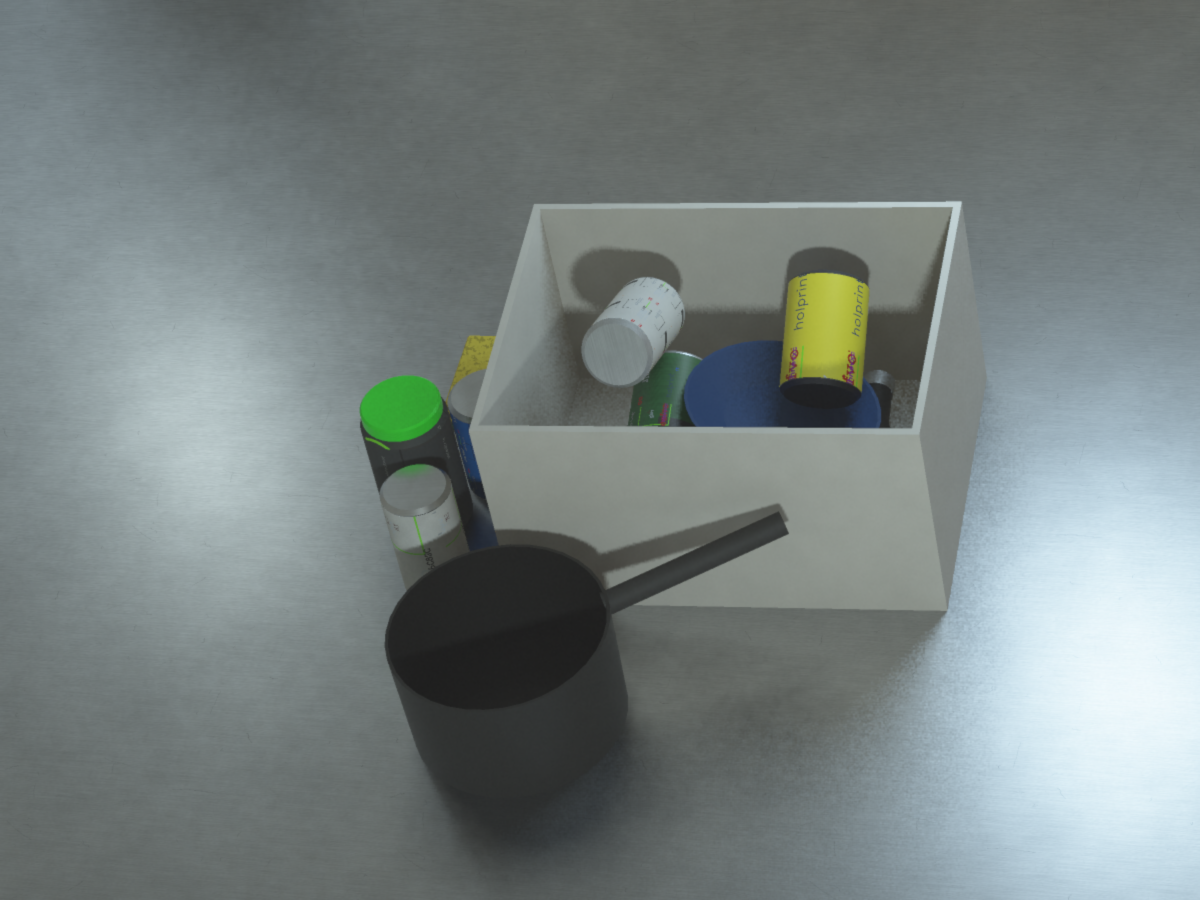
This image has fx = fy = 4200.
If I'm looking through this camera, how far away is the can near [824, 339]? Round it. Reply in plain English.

About 3.8 m from the camera.

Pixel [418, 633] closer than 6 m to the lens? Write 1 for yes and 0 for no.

1

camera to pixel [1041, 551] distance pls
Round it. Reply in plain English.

Around 3.8 m.

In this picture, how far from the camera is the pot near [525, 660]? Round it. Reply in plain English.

About 3.8 m.

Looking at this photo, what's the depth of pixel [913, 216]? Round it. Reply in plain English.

About 3.8 m.

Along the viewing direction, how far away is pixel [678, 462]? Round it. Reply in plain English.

Approximately 3.7 m.

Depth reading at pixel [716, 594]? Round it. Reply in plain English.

That's 3.8 m.

